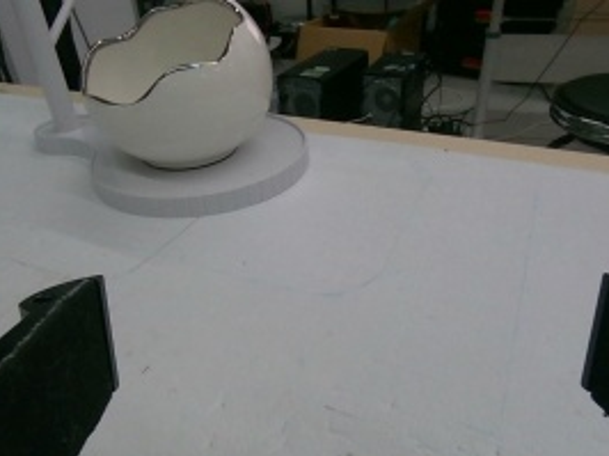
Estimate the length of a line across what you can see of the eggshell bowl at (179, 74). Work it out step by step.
Actual size ≈ 12.1 cm
Edges: (92, 116), (268, 58)
Size in the image = √((268 - 92)² + (116 - 58)²) = 185 px
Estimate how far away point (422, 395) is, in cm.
20.3
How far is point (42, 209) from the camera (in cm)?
34.9
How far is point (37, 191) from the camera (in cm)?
37.2
